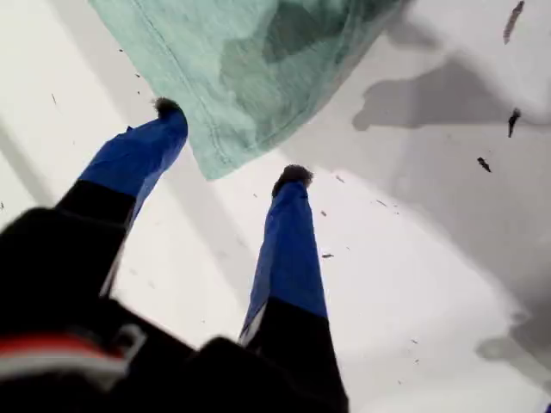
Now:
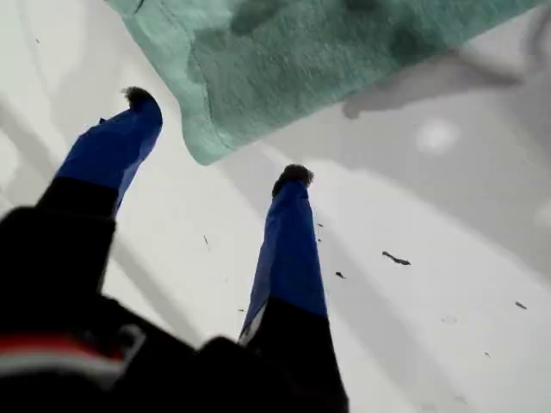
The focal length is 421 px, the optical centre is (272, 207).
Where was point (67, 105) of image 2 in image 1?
out of view
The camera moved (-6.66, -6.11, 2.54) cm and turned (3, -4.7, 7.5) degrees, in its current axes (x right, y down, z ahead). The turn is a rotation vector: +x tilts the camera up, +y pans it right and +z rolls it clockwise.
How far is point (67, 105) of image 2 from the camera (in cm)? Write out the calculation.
Match in image 1: out of view, so can't triangulate
Estimated depth ≈ 23.0 cm
